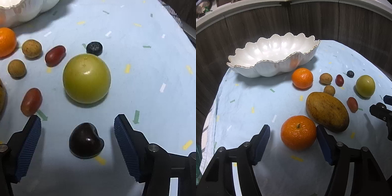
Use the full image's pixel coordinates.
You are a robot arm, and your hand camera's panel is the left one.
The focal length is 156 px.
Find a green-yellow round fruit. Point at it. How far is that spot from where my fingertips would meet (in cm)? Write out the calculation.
Where the fingertips would meet: at (77, 119), depth ≈ 12.9 cm
Green-yellow round fruit: at (86, 78), depth ≈ 13.3 cm
Forward = object depth - fingertip depth = 13.3 - 12.9 = 0.4 cm
Right of the fingertips ≈ 0.7 cm
Down from the fingertips ≈ -3.6 cm
Straight-line distance = √(forward² + right² + down²) = √(0.4² + 0.7² + (-3.6)²) = 3.7 cm
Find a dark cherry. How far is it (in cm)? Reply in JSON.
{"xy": [86, 140], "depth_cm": 11.3}
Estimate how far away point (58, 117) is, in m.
0.148
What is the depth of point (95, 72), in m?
0.134
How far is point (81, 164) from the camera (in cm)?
11.8
